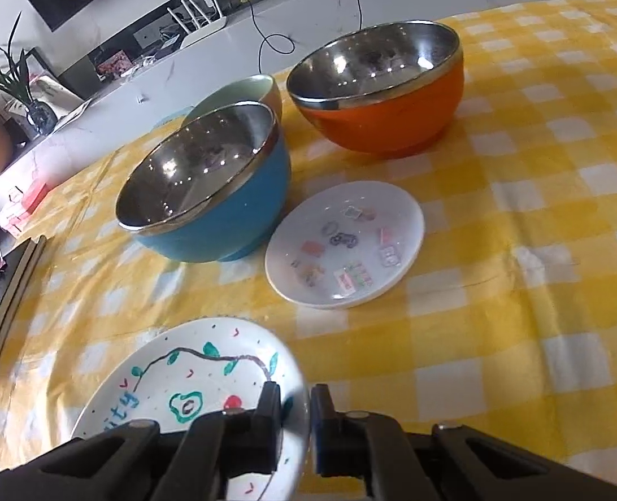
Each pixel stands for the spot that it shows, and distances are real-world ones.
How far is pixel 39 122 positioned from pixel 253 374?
1.952 meters

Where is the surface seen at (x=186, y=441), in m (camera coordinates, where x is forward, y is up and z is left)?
(0.078, -0.039, 0.025)

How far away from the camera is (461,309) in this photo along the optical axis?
19.3 cm

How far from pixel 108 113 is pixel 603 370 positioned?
5.801 ft

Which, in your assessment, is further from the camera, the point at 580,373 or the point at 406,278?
the point at 406,278

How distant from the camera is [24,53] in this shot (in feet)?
4.696

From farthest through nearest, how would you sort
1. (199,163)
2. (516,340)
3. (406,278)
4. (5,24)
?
(5,24)
(199,163)
(406,278)
(516,340)

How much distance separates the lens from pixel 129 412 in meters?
0.177

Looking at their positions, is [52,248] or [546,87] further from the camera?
[52,248]

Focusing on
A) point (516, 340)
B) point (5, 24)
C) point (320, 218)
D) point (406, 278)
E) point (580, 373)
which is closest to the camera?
point (580, 373)

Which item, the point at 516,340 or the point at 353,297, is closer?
the point at 516,340

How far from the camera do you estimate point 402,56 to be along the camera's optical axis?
0.287 m

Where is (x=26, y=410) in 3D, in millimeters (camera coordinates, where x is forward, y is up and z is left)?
(275, -127, 234)

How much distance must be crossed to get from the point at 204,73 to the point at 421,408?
1.505 meters

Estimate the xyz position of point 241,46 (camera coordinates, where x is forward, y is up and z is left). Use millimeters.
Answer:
(1350, 719, 227)

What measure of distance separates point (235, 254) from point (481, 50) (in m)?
0.303

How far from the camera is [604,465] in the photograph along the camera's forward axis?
118 mm

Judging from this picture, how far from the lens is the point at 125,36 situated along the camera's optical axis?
152.9cm

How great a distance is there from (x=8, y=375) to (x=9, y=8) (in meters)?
1.843

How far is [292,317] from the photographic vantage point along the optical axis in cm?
23.2

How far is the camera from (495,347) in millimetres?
173

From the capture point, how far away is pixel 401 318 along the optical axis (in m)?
0.203

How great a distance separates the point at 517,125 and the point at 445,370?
18.9 centimetres
